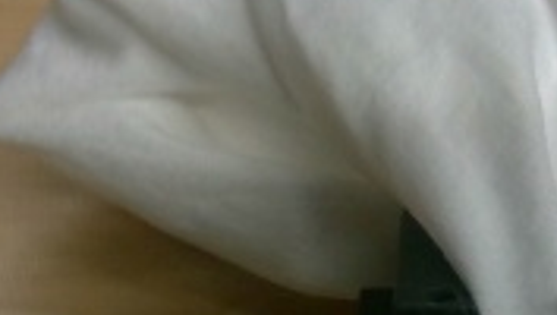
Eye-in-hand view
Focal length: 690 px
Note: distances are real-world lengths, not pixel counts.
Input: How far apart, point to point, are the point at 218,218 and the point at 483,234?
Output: My estimate is 40 millimetres.
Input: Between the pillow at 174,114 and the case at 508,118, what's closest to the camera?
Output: It looks like the case is nearer.
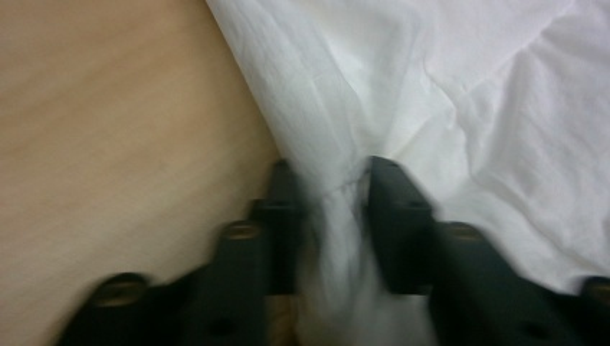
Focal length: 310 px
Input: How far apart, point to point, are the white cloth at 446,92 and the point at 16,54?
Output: My estimate is 194 millimetres.
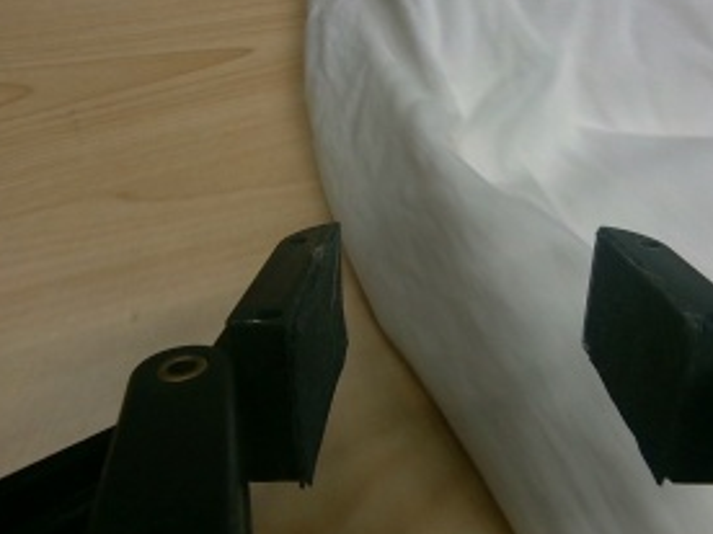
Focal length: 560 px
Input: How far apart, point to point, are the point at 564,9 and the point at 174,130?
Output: My estimate is 171 millimetres.
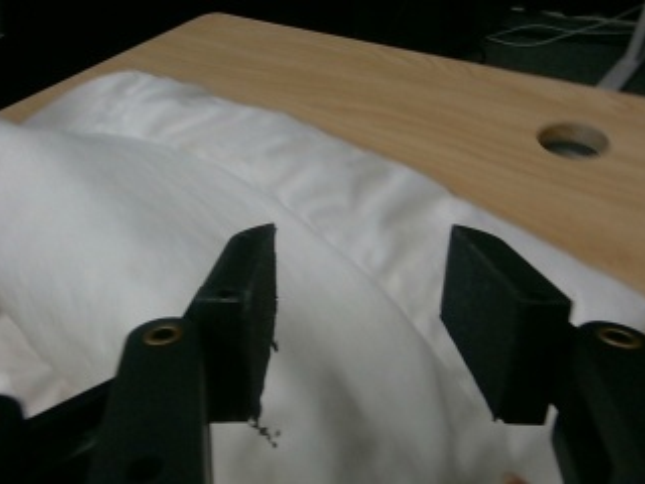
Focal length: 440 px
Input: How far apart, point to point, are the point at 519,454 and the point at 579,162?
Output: My estimate is 224 millimetres.
